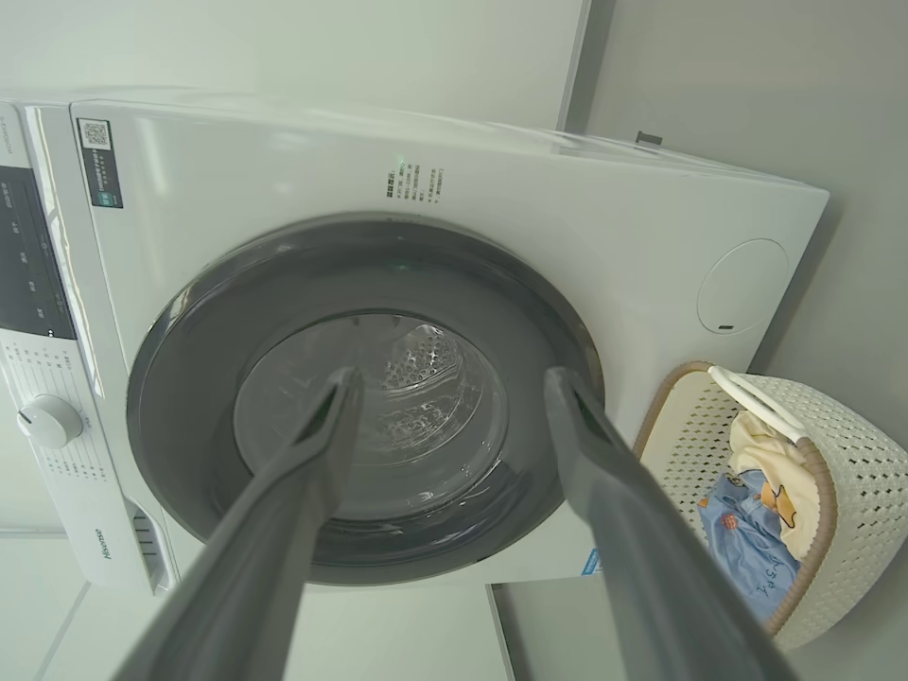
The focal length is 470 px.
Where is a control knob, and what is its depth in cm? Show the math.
Position in the image: (50, 421)
Edge pixels: (33, 399), (67, 443)
Size in pixels = √((67 - 33)² + (443 - 399)²) = 56 px
Physical size ≈ 5.2 cm
Distance from the camera = focal length × physical size / size in pixels = 470 × 5.2 / 56 = 43.6 cm
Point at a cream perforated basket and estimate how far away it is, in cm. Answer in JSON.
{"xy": [863, 463], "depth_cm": 34.2}
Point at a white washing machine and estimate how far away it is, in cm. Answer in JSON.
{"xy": [588, 237], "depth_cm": 42.4}
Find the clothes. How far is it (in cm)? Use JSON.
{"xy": [754, 512], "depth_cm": 45.4}
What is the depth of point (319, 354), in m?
0.468
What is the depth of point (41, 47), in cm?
81.4
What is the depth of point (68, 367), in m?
0.429
